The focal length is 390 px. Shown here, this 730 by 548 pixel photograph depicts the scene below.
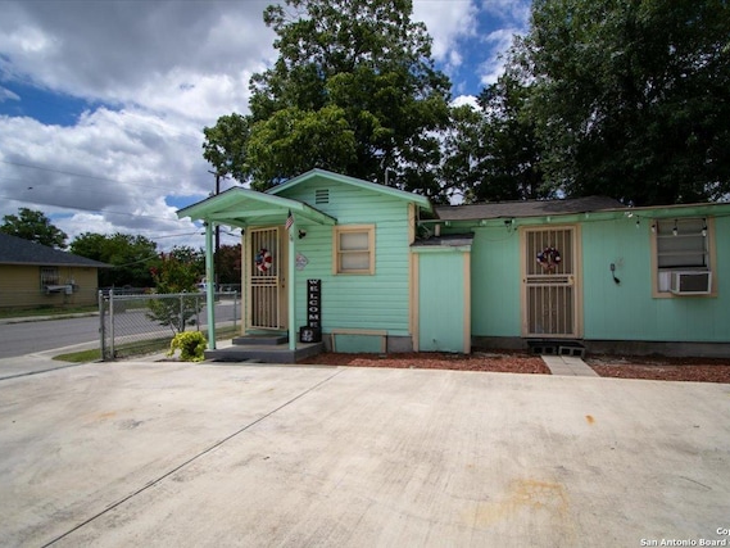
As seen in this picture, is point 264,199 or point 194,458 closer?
point 194,458

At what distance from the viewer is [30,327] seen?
16104 millimetres

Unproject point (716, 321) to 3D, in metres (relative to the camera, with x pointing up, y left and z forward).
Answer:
(-0.87, -6.48, 7.03)

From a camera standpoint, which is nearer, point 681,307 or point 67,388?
point 67,388

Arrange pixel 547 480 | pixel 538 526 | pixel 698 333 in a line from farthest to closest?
pixel 698 333 → pixel 547 480 → pixel 538 526

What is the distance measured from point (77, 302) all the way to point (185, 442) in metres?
29.8

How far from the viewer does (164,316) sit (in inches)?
387

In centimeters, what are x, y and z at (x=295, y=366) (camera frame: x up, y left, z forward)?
(-160, 119, 688)

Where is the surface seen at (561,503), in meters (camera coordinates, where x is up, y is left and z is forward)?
(-1.48, -1.27, 2.50)

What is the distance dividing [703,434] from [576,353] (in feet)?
13.2

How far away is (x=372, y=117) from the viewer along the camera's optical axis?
15027 millimetres

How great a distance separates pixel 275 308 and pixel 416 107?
38.7 ft

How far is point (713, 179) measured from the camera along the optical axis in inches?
432

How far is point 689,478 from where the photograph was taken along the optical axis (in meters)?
2.73

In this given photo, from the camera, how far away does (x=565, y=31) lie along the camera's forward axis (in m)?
11.9

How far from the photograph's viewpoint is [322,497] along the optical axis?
2.69 metres

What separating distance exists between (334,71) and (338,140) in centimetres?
566

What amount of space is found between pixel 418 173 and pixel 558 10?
26.6 ft

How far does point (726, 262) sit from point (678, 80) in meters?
6.92

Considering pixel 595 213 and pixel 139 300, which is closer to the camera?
pixel 595 213

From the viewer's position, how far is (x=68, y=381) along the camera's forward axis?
639 cm

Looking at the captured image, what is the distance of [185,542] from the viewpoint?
2.31m

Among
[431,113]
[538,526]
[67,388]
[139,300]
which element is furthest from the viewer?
[431,113]
